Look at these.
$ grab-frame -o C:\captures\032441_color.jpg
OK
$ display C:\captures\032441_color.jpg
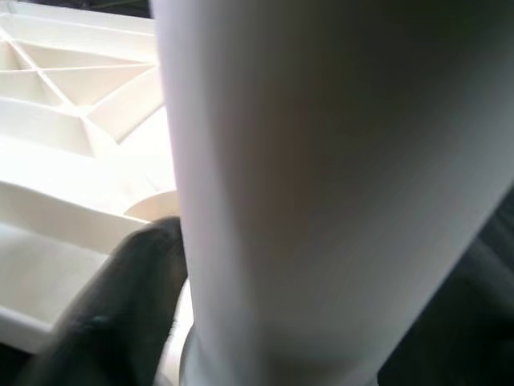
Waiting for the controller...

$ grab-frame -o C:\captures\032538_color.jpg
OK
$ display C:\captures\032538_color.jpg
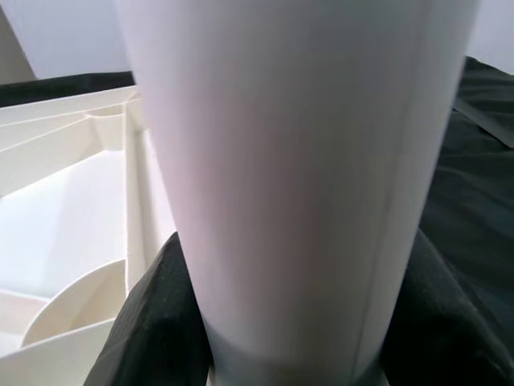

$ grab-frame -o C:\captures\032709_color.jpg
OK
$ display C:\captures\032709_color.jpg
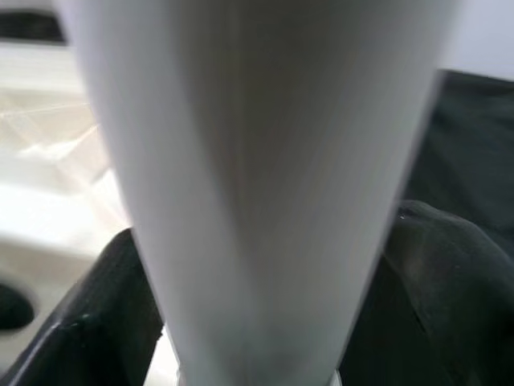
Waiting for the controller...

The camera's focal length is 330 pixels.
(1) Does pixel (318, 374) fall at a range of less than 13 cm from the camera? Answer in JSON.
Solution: {"estimate": true}
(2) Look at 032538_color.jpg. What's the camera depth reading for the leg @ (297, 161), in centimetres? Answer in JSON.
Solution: {"estimate_cm": 4.7}
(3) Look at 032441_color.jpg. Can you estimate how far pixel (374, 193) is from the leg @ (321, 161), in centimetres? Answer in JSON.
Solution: {"estimate_cm": 0.9}
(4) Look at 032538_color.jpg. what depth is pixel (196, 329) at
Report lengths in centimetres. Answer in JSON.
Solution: {"estimate_cm": 6.0}
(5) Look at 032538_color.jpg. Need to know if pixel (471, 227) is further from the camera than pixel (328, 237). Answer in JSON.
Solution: {"estimate": true}
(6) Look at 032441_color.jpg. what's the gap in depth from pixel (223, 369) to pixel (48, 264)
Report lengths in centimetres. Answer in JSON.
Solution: {"estimate_cm": 7.1}
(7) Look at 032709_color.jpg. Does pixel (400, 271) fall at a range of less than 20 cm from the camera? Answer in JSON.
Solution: {"estimate": true}
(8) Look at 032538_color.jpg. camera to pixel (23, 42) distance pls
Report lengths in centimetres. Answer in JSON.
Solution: {"estimate_cm": 47.3}
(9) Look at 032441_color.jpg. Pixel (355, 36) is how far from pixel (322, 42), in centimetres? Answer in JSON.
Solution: {"estimate_cm": 0.3}
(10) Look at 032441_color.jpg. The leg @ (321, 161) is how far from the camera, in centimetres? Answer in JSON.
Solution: {"estimate_cm": 4.2}
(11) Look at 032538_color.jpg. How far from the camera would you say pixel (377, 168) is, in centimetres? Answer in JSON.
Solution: {"estimate_cm": 4.9}
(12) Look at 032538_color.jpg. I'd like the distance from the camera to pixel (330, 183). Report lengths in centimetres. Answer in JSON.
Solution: {"estimate_cm": 4.9}
